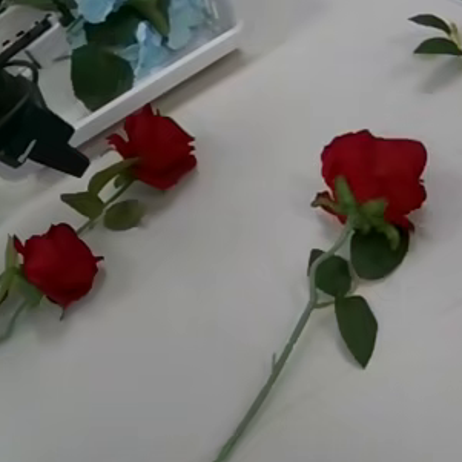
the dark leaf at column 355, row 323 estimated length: 1.8 inches
